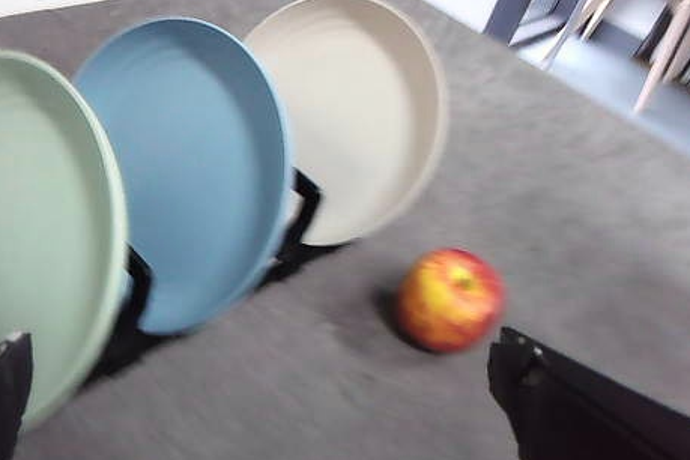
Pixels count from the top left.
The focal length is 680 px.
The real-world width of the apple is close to 7.7 cm.
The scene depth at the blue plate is 45.3 cm.
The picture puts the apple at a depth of 47.5 cm.
